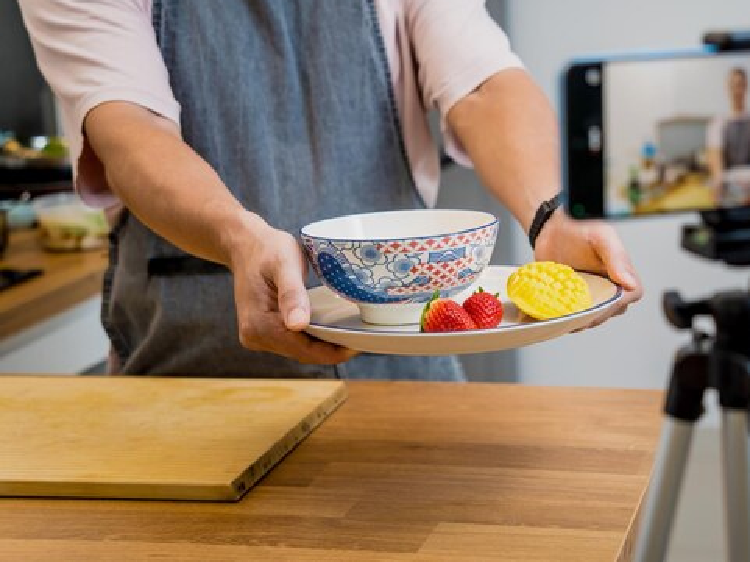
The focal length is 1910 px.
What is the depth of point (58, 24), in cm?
169.6
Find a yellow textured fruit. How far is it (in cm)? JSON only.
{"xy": [548, 291], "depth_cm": 140.6}
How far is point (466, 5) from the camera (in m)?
1.793
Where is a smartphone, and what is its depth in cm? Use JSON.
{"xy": [718, 128], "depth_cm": 111.4}
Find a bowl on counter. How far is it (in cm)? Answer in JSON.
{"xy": [399, 258], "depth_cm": 139.9}
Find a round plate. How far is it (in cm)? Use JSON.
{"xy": [428, 344], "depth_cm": 133.6}
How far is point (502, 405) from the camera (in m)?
1.575
